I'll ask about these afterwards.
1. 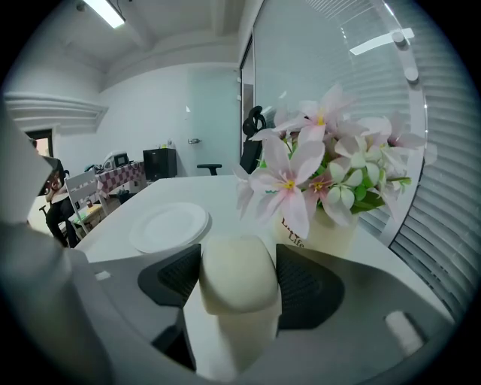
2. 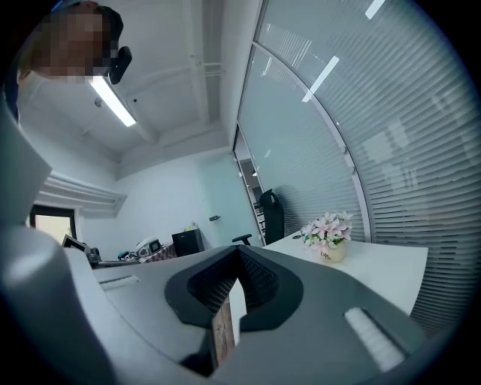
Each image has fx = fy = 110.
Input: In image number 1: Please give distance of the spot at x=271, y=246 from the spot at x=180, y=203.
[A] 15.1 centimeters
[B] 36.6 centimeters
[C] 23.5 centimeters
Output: C
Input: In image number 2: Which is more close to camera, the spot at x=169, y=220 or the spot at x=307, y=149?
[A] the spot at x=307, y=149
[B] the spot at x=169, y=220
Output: A
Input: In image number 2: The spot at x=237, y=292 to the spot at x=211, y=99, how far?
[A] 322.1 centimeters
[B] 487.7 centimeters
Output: A
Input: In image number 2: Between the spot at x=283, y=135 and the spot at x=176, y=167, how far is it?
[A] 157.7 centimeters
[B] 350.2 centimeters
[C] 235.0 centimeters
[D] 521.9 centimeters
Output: C
